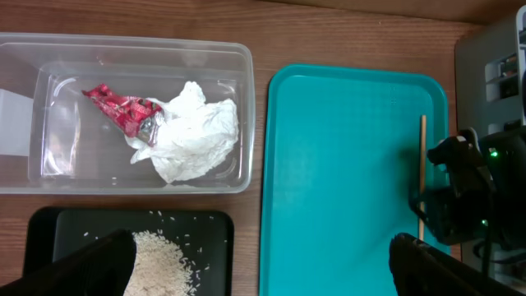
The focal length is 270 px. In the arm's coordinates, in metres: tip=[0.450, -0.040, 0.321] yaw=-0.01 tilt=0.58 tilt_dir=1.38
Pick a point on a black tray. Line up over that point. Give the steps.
Black tray: at (59, 226)
Where the gripper would land: (238, 193)
Offset right in the picture ≈ -0.259 m
Offset up in the picture ≈ -0.049 m
Picture right, in the arm's axes = (cos(yaw), sin(yaw)) = (cos(-0.01), sin(-0.01)) = (1.000, -0.010)
Picture up, in the arm's axes = (-sin(yaw), cos(yaw)) = (0.010, 1.000)
Move = offset right × picture right + offset up × picture up = -0.259 × (1.000, -0.010) + (-0.049) × (0.010, 1.000) = (-0.259, -0.046) m
Goal = tip + move = (0.450, -0.040) + (-0.259, -0.046) = (0.191, -0.086) m
Length of the move = √((-0.259)² + (-0.046)²) = 0.263 m
Lined up before moving (within 0.02 m)? 0.263 ≥ 0.02, so no
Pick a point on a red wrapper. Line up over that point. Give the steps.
Red wrapper: at (128, 110)
Where the gripper would land: (238, 193)
Offset right in the picture ≈ -0.152 m
Offset up in the picture ≈ 0.114 m
Picture right, in the arm's axes = (cos(yaw), sin(yaw)) = (cos(-0.01), sin(-0.01)) = (1.000, -0.010)
Picture up, in the arm's axes = (-sin(yaw), cos(yaw)) = (0.010, 1.000)
Move = offset right × picture right + offset up × picture up = -0.152 × (1.000, -0.010) + 0.114 × (0.010, 1.000) = (-0.151, 0.116) m
Goal = tip + move = (0.450, -0.040) + (-0.151, 0.116) = (0.299, 0.076) m
Length of the move = √((-0.151)² + 0.116²) = 0.190 m
Lined up before moving (within 0.02 m)? 0.190 ≥ 0.02, so no
